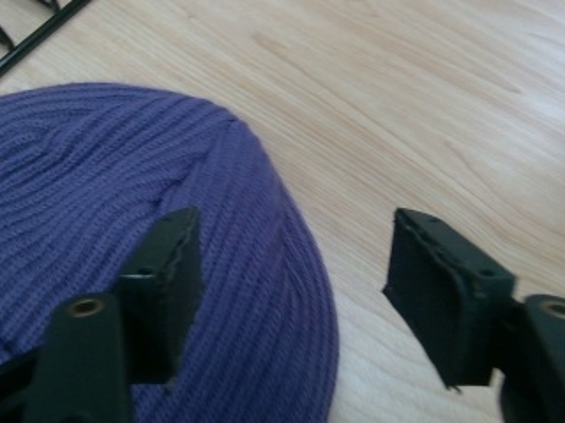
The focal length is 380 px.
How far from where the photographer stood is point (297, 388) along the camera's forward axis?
0.136 m

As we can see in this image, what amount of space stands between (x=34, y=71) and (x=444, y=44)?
0.221 metres

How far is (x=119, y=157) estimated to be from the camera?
0.160 metres

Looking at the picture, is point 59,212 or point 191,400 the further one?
point 59,212

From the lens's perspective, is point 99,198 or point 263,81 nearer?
point 99,198

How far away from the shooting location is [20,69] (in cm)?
17.7

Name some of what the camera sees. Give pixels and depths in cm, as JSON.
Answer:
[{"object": "beanie", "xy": [64, 185], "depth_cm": 15.0}]

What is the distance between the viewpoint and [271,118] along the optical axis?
0.191 m

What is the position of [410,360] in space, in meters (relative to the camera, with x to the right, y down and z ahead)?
(0.054, 0.063, 0.164)

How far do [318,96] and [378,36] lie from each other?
0.058 m

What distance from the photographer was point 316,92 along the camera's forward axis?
0.201 metres

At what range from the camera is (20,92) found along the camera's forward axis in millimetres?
162

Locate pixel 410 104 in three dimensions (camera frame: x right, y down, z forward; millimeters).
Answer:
(68, -57, 208)

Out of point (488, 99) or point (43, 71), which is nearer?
point (43, 71)

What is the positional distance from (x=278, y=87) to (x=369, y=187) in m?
0.070

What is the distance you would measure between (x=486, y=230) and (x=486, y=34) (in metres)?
0.126

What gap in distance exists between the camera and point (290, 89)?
199 mm

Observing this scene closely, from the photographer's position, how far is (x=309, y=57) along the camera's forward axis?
0.208 meters
